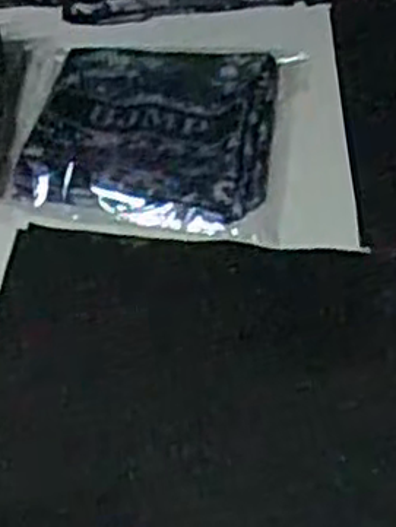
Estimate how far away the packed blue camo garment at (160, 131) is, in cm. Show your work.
Endpoints: (19, 156), (270, 154)
True size ~ 13.2 cm
Size in the image = sqrt((270 - 19)**2 + (156 - 154)**2) = 251 px
Focal length ~ 990 px
Distance = focal length * true size / size in the image = 990 * 13.2 / 251 = 52.1 cm
